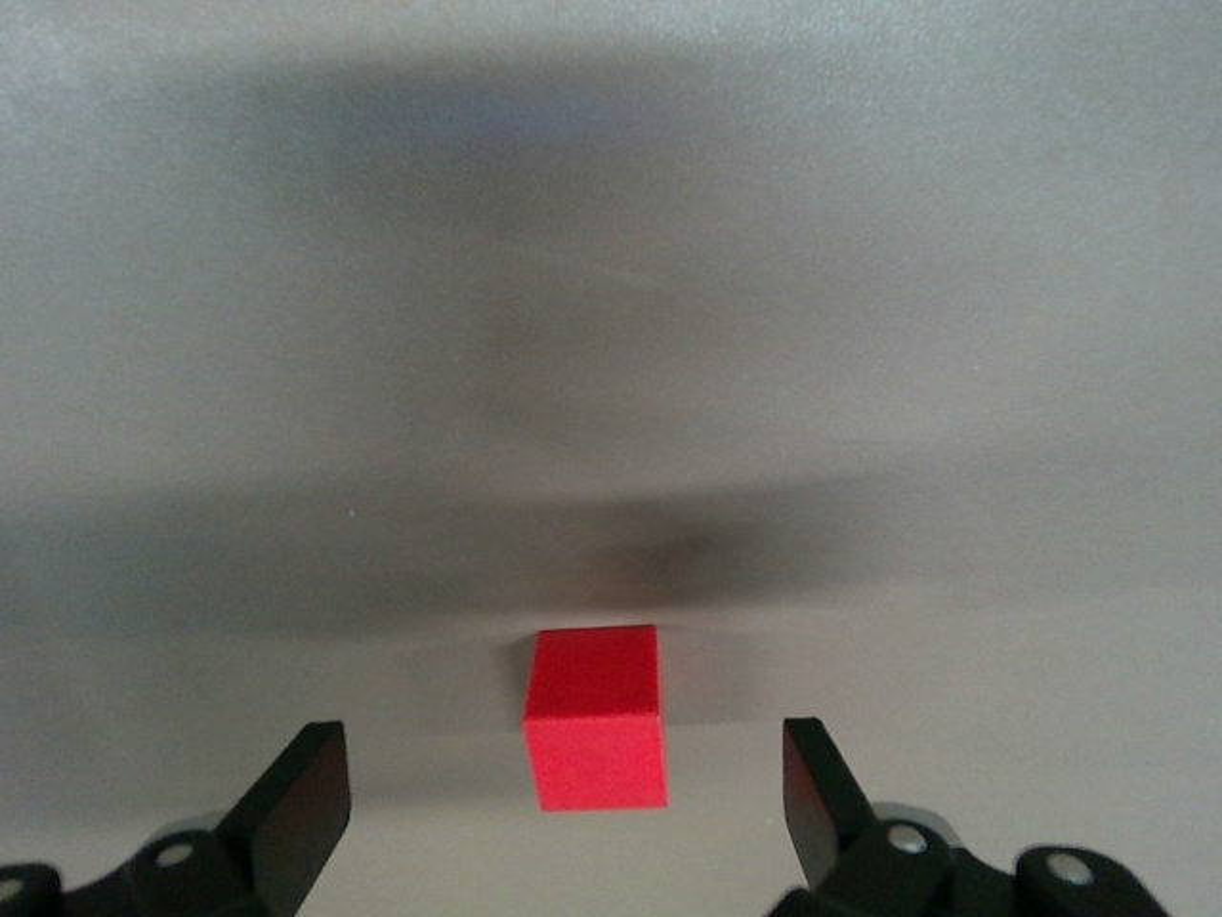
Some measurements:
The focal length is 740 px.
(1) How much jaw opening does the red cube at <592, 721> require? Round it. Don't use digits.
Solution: Three centimetres
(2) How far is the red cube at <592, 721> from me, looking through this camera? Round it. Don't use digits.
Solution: Eighteen centimetres
